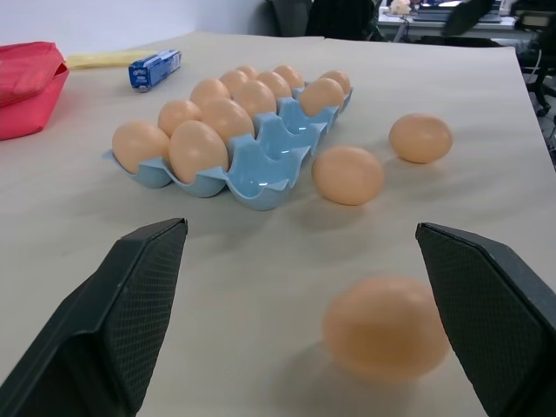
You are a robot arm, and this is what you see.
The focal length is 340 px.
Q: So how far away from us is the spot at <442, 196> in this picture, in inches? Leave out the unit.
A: 9.3
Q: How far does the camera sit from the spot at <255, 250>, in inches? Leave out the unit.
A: 7.8
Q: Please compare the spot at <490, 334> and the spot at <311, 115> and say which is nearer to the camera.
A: spot at <490, 334>
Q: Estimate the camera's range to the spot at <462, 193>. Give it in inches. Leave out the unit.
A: 9.5
